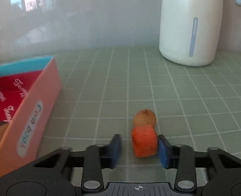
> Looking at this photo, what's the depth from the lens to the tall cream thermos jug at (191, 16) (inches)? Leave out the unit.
9.2
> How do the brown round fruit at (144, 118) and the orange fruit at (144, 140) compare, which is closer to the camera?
orange fruit
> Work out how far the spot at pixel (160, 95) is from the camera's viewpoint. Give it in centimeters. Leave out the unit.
23.2
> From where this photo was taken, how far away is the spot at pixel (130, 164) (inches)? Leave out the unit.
5.8
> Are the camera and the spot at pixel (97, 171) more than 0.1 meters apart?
No
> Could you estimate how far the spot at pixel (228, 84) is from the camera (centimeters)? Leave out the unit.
24.0
